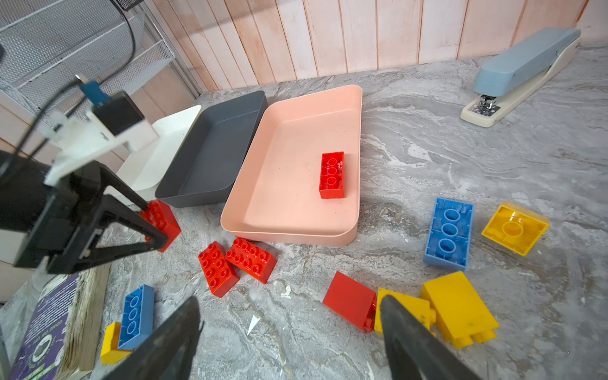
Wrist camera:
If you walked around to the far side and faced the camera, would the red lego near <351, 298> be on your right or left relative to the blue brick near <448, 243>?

right

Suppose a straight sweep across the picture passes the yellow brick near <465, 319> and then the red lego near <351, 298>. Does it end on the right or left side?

left

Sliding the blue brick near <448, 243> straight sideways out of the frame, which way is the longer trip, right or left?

left

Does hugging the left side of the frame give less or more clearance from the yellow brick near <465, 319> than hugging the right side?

more

